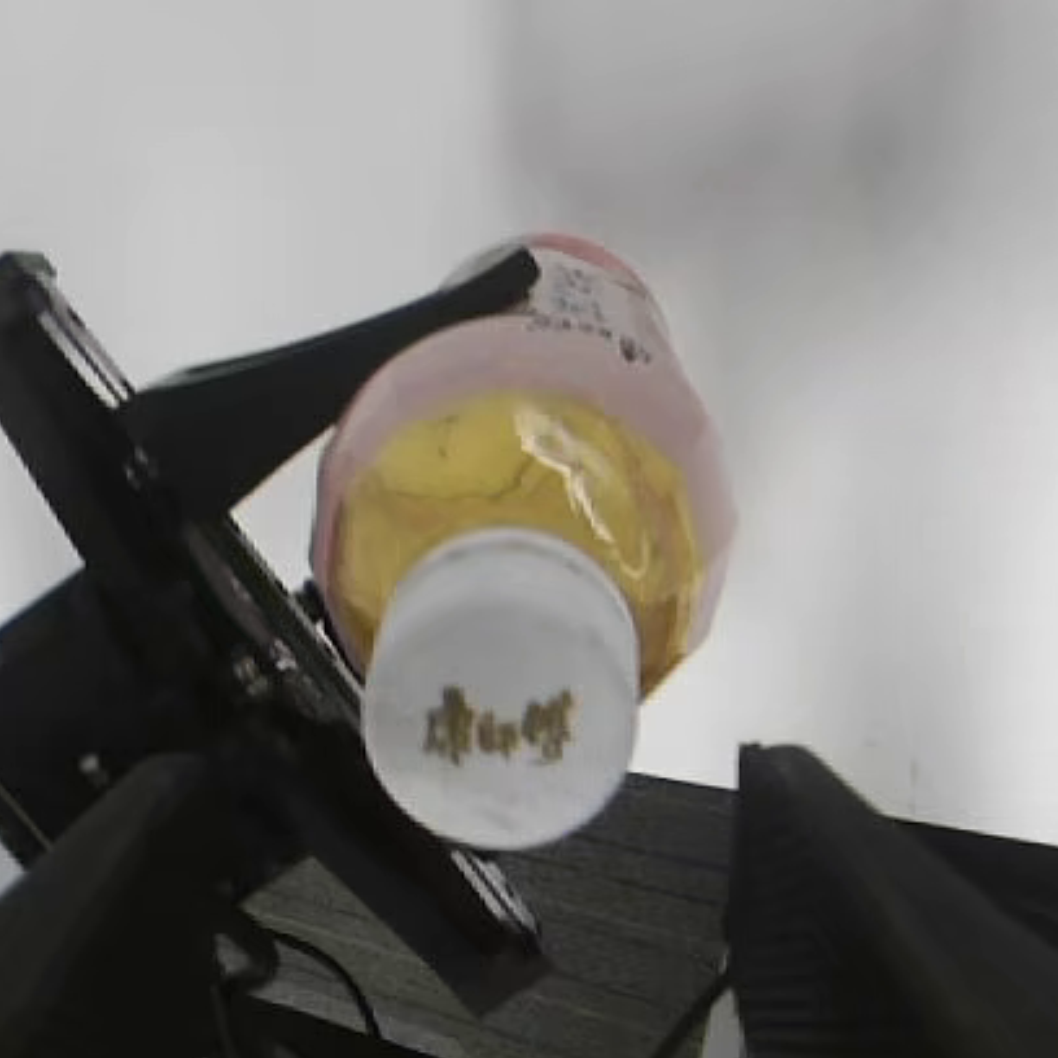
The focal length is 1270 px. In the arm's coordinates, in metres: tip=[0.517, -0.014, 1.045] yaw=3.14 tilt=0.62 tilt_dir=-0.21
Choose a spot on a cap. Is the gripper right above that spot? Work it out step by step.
Cap: at (504, 691)
Where the gripper would land: (530, 800)
Error right in the picture ≈ -0.004 m
Error up in the picture ≈ 0.011 m
Picture right, in the arm's axes = (cos(yaw), sin(yaw)) = (cos(3.14), sin(3.14)) = (-1.000, 0.002)
Picture up, in the arm's axes = (-sin(yaw), cos(yaw)) = (-0.002, -1.000)
Move = error right × picture right + error up × picture up = -0.004 × (-1.000, 0.002) + 0.011 × (-0.002, -1.000) = (0.004, -0.011) m
Goal = tip + move = (0.517, -0.014) + (0.004, -0.011) = (0.521, -0.025) m
Length of the move = √(0.004² + (-0.011)²) = 0.012 m
Lined up (within 0.02 m)? 0.012 < 0.02, so yes
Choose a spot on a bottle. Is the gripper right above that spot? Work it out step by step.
Bottle: at (535, 506)
Where the gripper would land: (530, 800)
Error right in the picture ≈ -0.015 m
Error up in the picture ≈ 0.023 m
Picture right, in the arm's axes = (cos(yaw), sin(yaw)) = (cos(3.14), sin(3.14)) = (-1.000, 0.002)
Picture up, in the arm's axes = (-sin(yaw), cos(yaw)) = (-0.002, -1.000)
Move = error right × picture right + error up × picture up = -0.015 × (-1.000, 0.002) + 0.023 × (-0.002, -1.000) = (0.015, -0.023) m
Goal = tip + move = (0.517, -0.014) + (0.015, -0.023) = (0.532, -0.037) m
Length of the move = √(0.015² + (-0.023)²) = 0.027 m
Lined up (within 0.02 m)? 0.027 ≥ 0.02, so no
